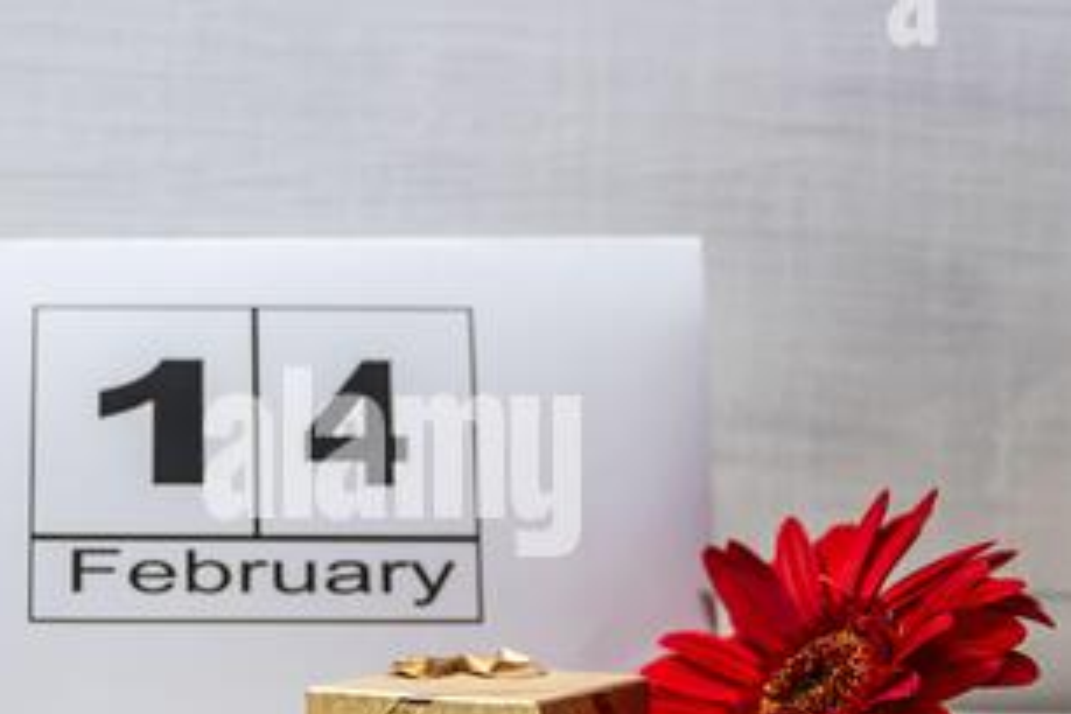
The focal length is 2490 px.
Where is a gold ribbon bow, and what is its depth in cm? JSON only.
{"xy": [470, 666], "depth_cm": 54.7}
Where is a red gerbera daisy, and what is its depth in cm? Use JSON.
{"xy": [827, 677], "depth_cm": 54.1}
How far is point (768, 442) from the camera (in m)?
0.72
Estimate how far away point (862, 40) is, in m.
0.72
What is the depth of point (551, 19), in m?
0.72
